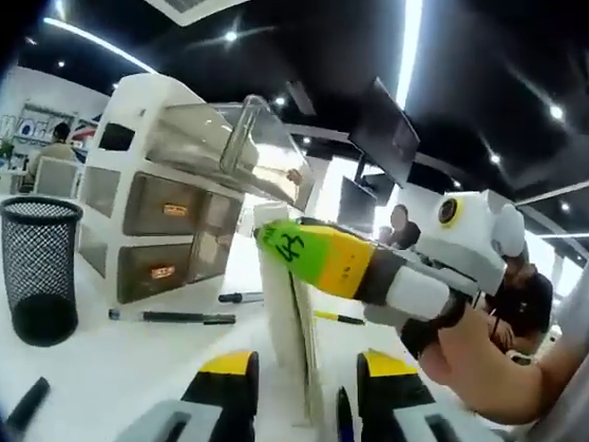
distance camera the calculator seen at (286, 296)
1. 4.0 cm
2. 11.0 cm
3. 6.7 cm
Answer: 2.
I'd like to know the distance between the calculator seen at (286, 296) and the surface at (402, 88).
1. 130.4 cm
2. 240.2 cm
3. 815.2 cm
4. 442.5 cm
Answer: 2.
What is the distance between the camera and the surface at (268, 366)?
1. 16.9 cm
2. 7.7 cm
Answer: 1.
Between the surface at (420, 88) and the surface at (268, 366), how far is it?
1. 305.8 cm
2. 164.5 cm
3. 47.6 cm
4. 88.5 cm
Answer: 1.
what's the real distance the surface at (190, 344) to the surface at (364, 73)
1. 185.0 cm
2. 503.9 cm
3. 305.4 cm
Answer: 3.
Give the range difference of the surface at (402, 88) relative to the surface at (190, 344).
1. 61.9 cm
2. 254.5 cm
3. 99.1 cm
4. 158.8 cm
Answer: 4.
